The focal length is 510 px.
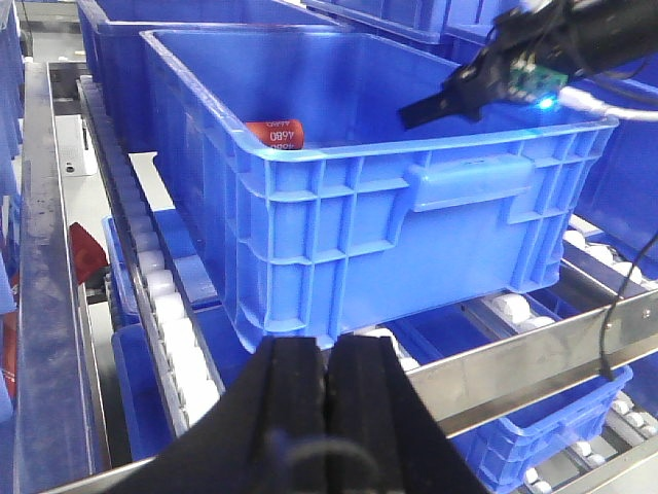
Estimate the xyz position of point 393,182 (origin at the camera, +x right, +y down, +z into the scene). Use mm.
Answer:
(52, -27, 339)

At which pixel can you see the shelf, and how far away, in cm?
[535,355], 38.9 cm

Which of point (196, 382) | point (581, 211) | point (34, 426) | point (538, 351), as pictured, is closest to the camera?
point (34, 426)

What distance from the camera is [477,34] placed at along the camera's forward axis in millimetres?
741

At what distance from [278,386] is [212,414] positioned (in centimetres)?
1.3

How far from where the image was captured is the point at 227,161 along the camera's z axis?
1.155 ft

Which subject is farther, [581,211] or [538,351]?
[581,211]

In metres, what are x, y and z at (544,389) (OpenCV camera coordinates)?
(0.170, 0.124, 0.378)

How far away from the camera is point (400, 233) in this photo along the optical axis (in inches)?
14.65

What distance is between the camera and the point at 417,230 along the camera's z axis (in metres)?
0.377

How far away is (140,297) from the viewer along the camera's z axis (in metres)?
0.430

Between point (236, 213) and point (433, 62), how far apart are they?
1.166 ft

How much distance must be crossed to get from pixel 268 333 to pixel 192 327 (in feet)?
0.197

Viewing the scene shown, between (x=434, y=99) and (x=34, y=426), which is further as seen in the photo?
(x=434, y=99)

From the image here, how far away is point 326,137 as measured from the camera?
0.766 m

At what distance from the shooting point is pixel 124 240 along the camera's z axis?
51.8cm

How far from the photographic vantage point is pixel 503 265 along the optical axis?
450 mm

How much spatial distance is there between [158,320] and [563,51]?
1.240ft

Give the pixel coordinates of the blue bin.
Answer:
(411, 248)
